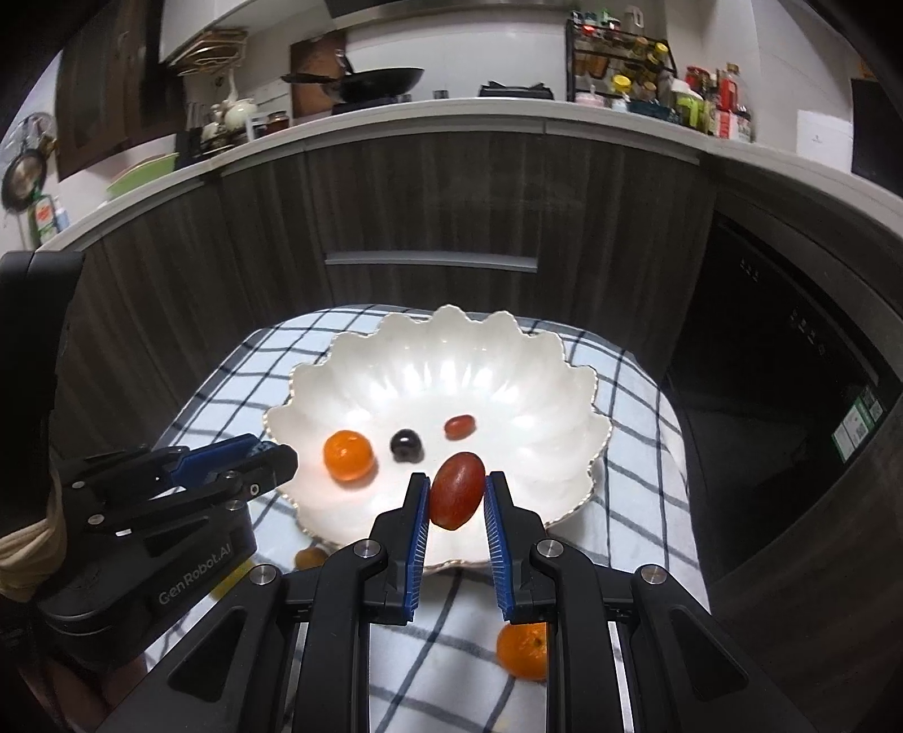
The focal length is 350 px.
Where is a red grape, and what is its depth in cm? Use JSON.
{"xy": [457, 489], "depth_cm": 11.3}
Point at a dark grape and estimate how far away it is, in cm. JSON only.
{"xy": [405, 444], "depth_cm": 29.1}
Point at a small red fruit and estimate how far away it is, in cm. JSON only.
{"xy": [459, 426], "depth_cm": 31.4}
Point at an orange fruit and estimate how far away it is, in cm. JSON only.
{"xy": [349, 454], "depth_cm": 26.9}
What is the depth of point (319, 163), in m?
0.694
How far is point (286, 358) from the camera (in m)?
0.431
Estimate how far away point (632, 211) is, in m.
0.630
